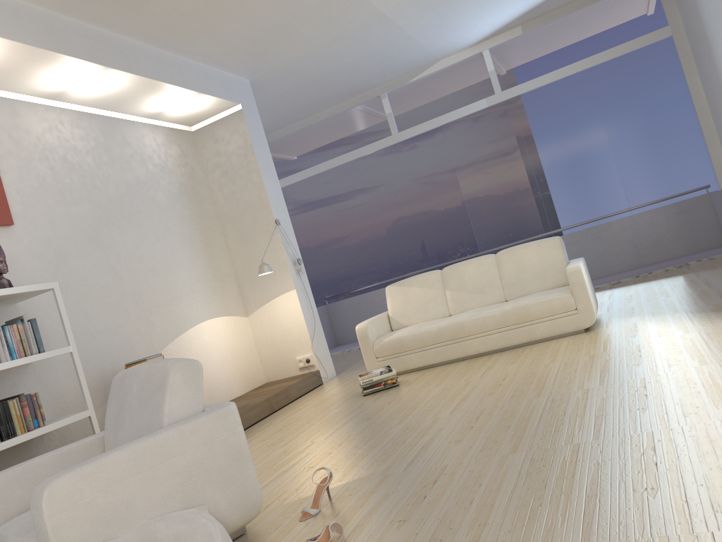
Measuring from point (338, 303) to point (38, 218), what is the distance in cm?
630

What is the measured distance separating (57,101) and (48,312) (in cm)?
195

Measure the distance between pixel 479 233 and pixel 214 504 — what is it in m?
6.65

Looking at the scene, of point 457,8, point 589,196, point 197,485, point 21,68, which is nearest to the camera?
point 197,485

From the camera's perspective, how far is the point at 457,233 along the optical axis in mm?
14534

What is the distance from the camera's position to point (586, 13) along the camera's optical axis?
26.9 ft

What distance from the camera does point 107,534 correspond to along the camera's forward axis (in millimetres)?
2278

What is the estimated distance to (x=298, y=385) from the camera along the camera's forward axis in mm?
6409

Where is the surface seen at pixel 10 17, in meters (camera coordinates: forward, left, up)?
(4.37, 2.45, 1.77)

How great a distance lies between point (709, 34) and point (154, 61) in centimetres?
542

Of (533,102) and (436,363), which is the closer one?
(436,363)

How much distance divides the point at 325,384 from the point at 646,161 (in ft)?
15.9

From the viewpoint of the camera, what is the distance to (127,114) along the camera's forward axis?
6.29 m

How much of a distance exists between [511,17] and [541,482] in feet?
22.3

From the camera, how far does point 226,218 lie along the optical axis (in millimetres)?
7156

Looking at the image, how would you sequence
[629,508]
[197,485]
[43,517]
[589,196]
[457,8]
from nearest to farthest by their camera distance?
1. [629,508]
2. [43,517]
3. [197,485]
4. [457,8]
5. [589,196]

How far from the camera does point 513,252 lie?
19.9ft

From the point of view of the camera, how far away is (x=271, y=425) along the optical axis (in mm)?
5319

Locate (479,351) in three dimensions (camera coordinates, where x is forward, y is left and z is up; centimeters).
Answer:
(560, -106, -72)

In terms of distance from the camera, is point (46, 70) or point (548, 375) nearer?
point (548, 375)

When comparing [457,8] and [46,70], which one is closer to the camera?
[46,70]

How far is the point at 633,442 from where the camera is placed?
98.7 inches

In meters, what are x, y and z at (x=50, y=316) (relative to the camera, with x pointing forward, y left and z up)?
(4.83, 2.40, -0.35)
